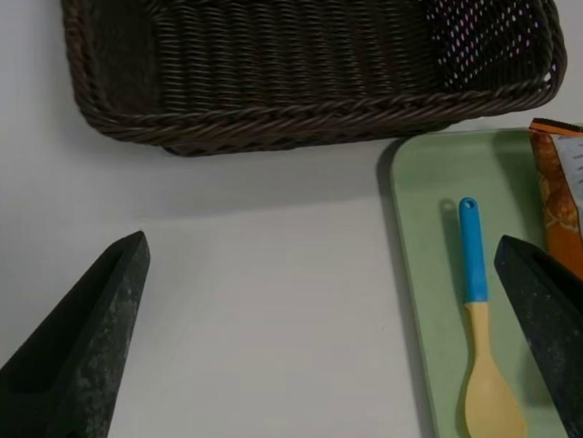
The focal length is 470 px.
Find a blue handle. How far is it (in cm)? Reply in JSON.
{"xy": [471, 233], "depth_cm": 34.0}
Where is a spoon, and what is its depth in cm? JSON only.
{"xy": [497, 426], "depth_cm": 31.5}
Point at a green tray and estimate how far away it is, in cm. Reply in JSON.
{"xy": [451, 167], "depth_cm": 37.6}
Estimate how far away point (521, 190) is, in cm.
37.4
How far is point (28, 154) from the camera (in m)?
0.36
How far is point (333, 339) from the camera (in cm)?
33.6
